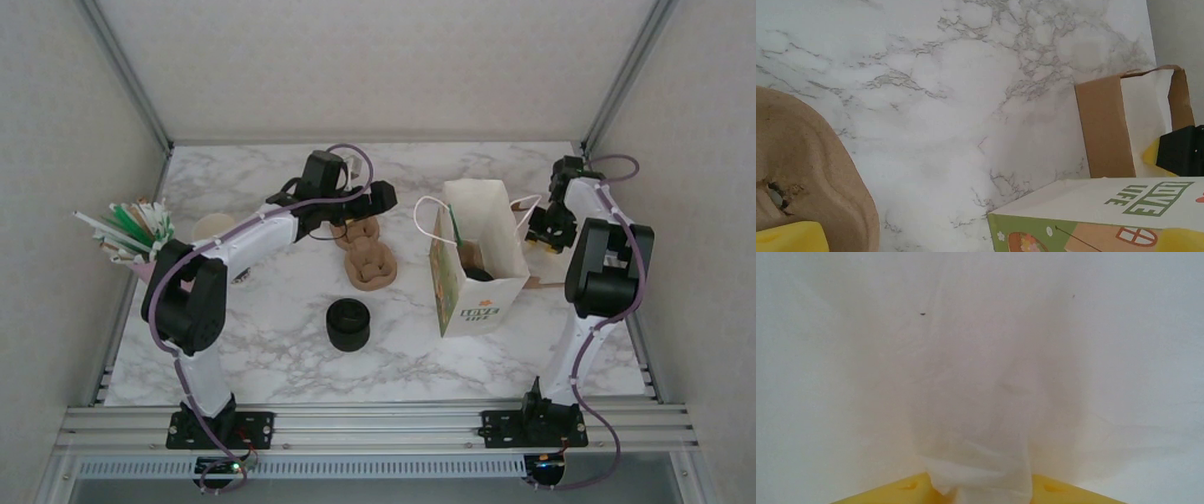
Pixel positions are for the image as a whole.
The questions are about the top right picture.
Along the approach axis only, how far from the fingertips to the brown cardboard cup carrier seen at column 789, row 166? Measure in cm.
5.4 centimetres
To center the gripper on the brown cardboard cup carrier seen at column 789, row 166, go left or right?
Left
